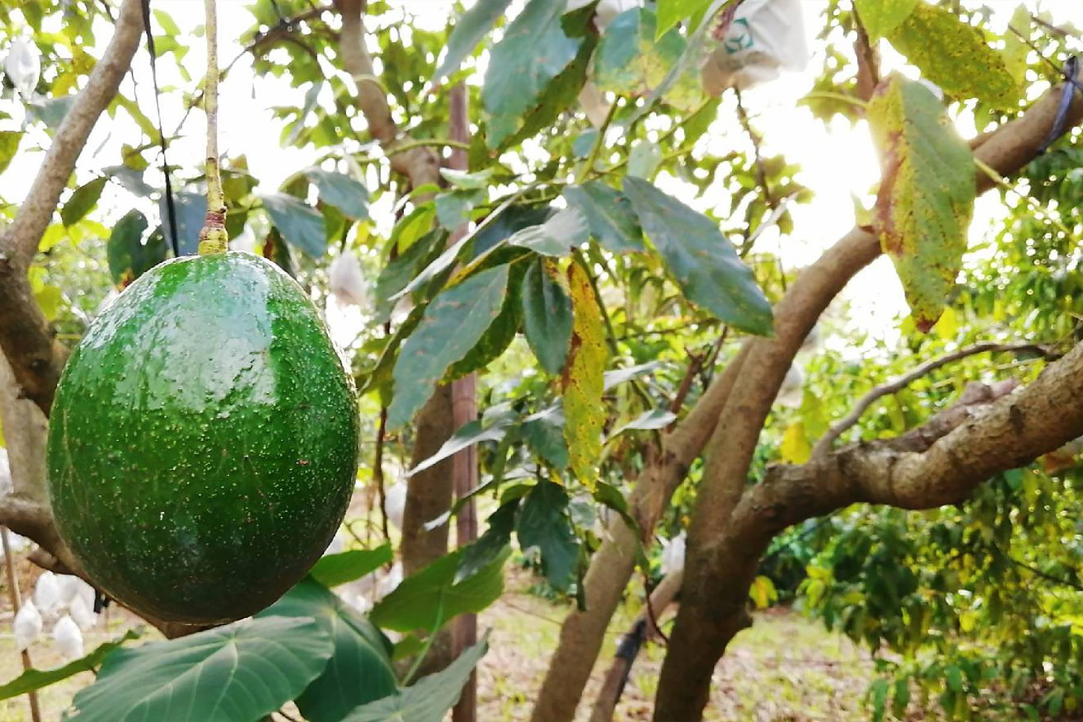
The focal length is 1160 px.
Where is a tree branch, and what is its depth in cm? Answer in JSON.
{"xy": [908, 381], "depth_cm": 129.4}
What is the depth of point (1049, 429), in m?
0.804
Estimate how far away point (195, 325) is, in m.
0.515
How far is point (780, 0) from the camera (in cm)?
70.6
